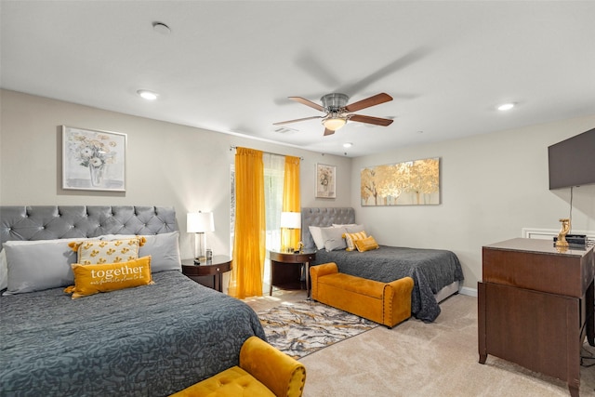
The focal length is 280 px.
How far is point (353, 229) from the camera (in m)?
5.182
